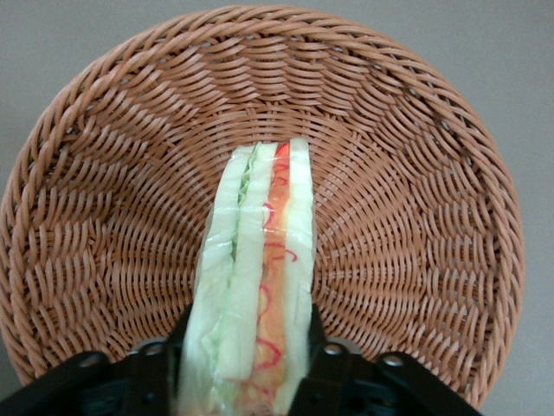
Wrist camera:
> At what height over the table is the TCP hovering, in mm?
About 79 millimetres
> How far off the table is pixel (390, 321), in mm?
About 15 millimetres
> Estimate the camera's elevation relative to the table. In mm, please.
About 235 millimetres
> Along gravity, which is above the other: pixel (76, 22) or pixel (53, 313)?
Pixel (53, 313)
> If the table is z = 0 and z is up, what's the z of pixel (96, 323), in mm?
About 22 millimetres
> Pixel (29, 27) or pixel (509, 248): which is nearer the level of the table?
Pixel (29, 27)
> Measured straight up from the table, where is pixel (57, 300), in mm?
About 38 millimetres
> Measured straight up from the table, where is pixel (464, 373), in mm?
About 52 millimetres
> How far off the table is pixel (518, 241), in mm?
About 56 millimetres
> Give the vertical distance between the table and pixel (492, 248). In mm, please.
About 52 millimetres
